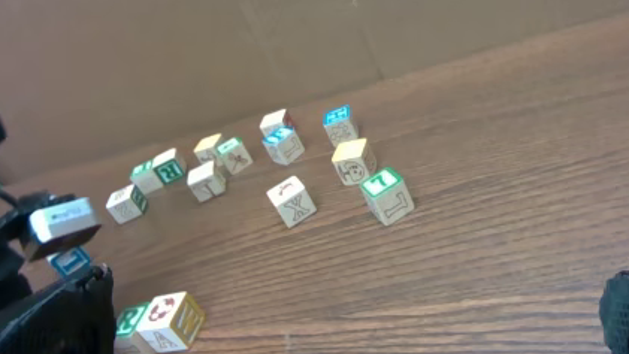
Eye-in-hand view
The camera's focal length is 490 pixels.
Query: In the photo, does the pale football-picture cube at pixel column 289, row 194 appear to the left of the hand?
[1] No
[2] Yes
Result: 2
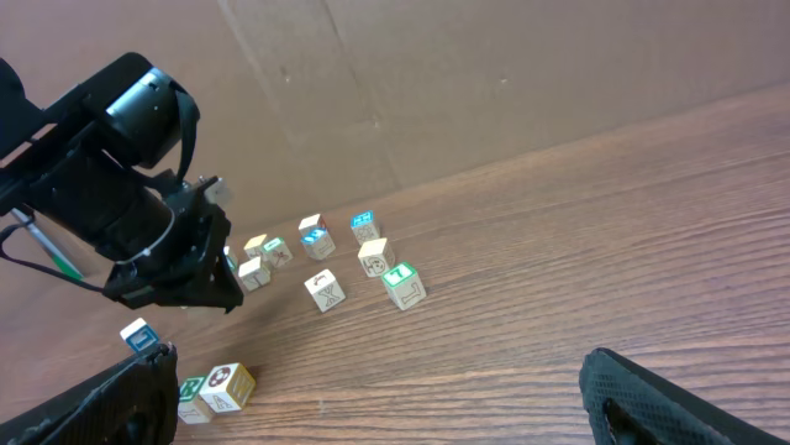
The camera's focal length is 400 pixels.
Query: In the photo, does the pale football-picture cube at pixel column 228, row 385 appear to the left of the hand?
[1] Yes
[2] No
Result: 1
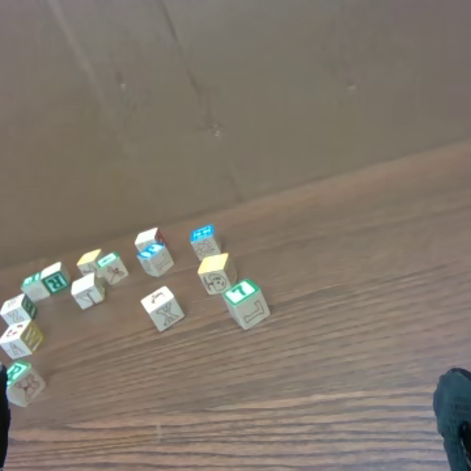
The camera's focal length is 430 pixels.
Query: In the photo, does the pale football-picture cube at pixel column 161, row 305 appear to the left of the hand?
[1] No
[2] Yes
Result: 2
